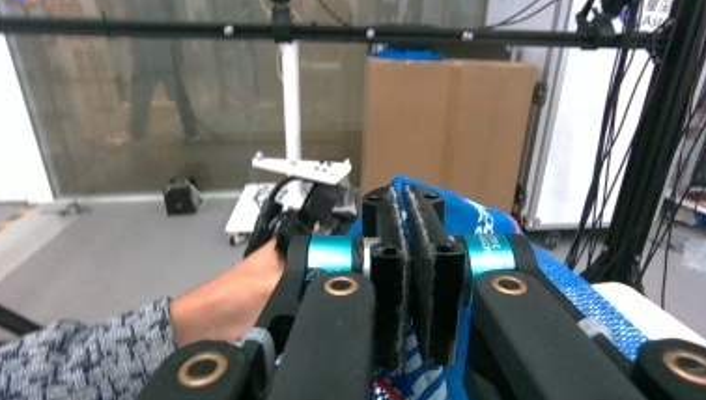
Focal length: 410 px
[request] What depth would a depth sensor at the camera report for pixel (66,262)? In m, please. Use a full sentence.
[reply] Looking through the camera, pixel (66,262) is about 1.85 metres away.
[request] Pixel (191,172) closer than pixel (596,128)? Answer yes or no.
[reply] No.
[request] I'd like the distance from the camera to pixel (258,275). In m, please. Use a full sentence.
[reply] From the viewpoint of this photo, pixel (258,275) is 0.35 metres away.
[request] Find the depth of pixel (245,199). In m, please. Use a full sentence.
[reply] The distance from the camera to pixel (245,199) comes out to 2.35 metres.
